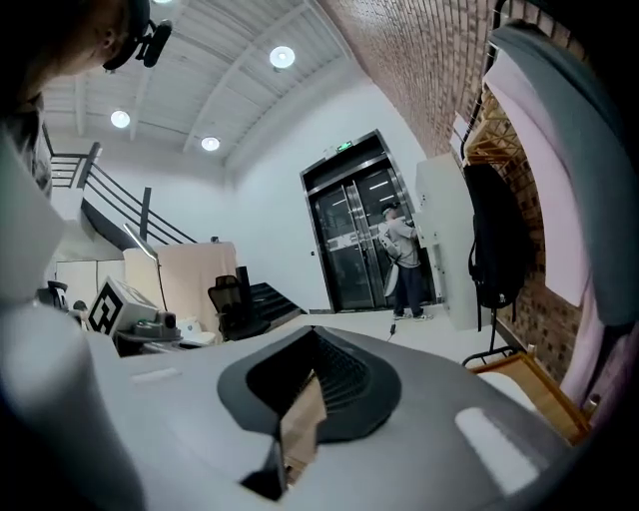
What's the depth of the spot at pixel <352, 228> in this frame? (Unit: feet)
Approximately 9.5 feet
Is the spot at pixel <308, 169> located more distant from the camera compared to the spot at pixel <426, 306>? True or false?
True
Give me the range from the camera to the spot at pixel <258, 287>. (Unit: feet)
Approximately 12.8 feet
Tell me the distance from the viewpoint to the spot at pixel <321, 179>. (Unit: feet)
Approximately 10.4 feet
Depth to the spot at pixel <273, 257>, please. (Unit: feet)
Approximately 12.8 feet
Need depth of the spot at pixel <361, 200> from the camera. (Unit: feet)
Approximately 9.2 feet
